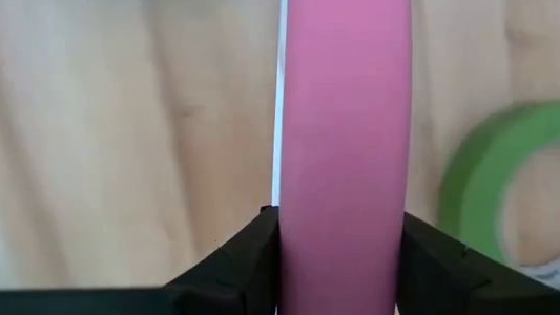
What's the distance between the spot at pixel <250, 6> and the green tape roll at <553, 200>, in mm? 204 millimeters.
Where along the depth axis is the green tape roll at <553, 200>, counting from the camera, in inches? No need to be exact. 7 inches.
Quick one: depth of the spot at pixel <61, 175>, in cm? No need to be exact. 18 centimeters.
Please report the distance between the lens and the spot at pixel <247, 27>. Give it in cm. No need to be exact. 17 centimeters.
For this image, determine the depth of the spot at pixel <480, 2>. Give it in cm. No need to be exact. 18 centimeters.
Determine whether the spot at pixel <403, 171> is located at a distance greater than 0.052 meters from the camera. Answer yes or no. Yes.
